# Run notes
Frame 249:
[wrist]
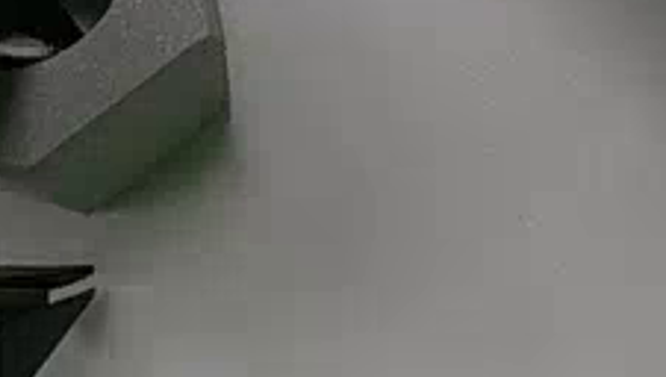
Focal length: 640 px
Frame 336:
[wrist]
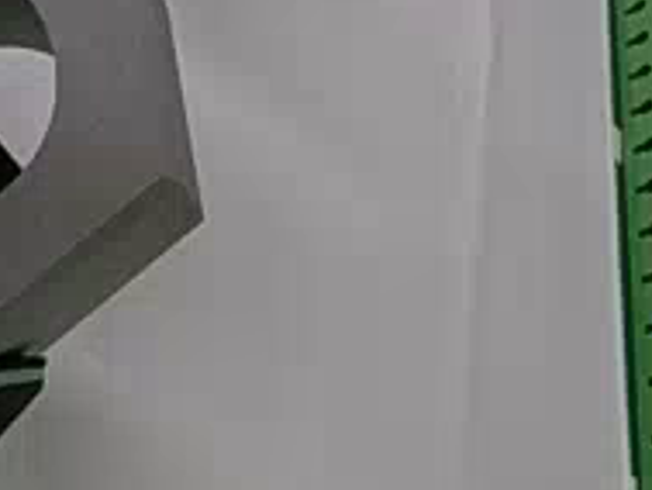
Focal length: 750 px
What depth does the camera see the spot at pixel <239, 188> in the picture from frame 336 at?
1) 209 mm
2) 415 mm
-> 2
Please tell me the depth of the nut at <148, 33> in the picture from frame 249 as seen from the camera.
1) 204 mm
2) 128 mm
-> 2
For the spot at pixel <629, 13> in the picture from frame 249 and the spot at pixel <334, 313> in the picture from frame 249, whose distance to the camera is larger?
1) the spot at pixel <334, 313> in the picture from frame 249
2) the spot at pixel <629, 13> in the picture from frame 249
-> 2
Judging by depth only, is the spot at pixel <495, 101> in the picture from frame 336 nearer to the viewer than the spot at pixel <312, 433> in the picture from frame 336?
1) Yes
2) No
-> 2
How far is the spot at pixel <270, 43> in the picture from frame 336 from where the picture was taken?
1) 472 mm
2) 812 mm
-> 1
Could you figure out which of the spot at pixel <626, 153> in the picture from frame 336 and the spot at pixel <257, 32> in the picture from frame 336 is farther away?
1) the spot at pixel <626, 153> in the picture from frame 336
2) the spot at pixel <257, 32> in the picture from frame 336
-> 1
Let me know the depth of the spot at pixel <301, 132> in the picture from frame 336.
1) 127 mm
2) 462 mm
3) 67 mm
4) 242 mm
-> 2
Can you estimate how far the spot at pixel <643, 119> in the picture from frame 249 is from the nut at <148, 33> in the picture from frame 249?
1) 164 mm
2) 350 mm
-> 1
